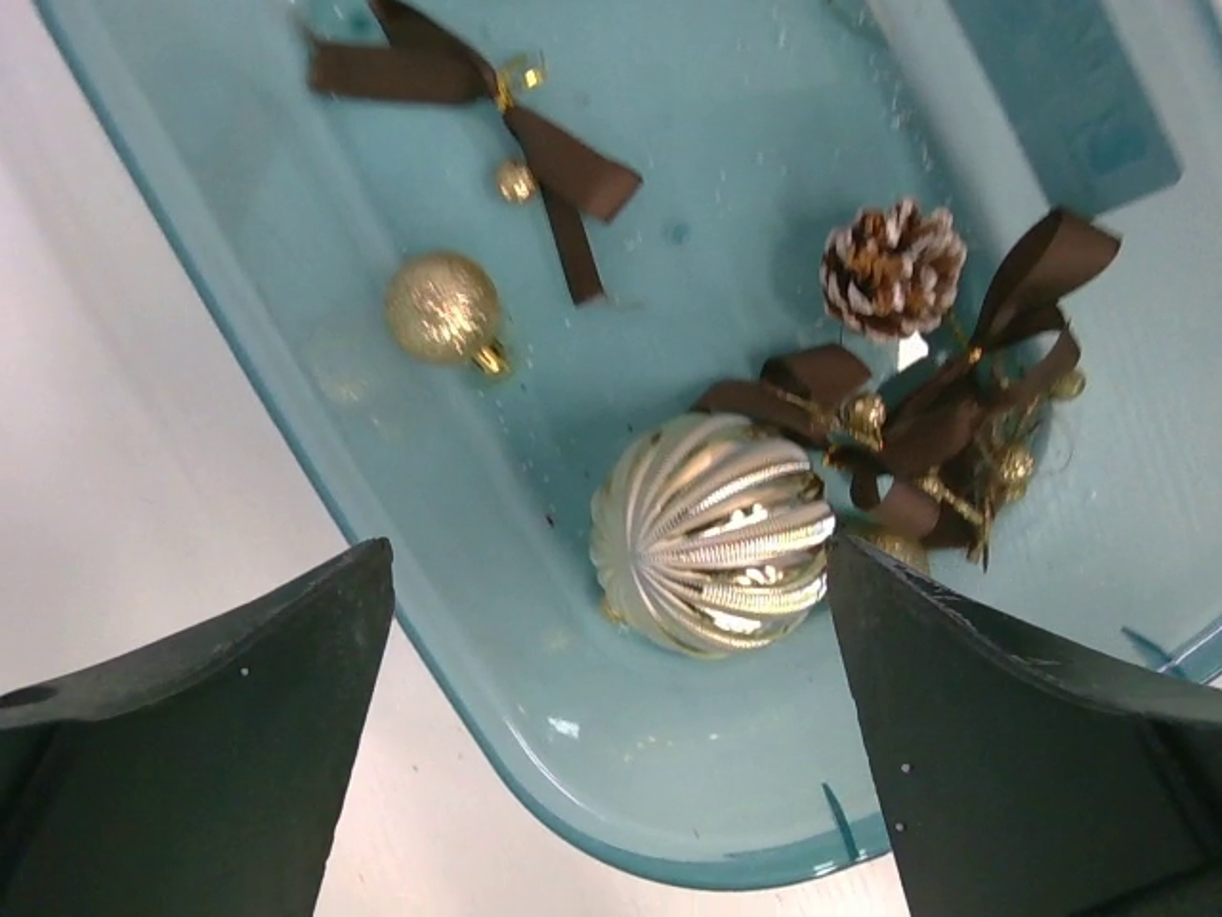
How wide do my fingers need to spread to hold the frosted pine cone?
approximately 4 cm
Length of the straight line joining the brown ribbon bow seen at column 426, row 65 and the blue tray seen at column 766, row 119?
approximately 12 cm
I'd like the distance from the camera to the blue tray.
approximately 26 cm
